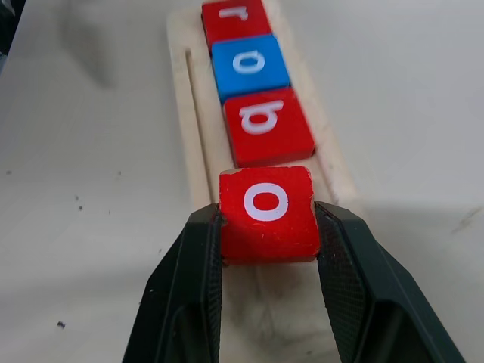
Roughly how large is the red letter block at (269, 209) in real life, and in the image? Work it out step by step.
Actual size ~ 3.0 cm
Edges: (268, 167), (271, 261)
Apparent size = sqrt((271 - 268)**2 + (261 - 167)**2) = 94 px
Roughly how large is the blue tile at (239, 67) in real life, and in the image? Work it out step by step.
Actual size ~ 3.1 cm
Edges: (215, 74), (282, 56)
Apparent size = sqrt((282 - 215)**2 + (74 - 56)**2) = 69 px
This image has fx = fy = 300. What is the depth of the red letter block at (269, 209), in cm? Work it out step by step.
Distance = focal length * actual size / apparent size = 300 * 3.0 / 94 = 9.6 cm
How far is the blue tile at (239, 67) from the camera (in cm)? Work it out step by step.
Distance = focal length * actual size / apparent size = 300 * 3.1 / 69 = 13.5 cm
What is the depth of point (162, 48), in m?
0.15
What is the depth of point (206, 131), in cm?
12.4
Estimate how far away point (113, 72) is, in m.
0.15
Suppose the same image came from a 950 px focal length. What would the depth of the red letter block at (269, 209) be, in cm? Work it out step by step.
Distance = focal length * actual size / apparent size = 950 * 3.0 / 94 = 30.3 cm
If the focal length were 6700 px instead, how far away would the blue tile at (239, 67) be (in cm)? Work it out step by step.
Distance = focal length * actual size / apparent size = 6700 * 3.1 / 69 = 301.0 cm
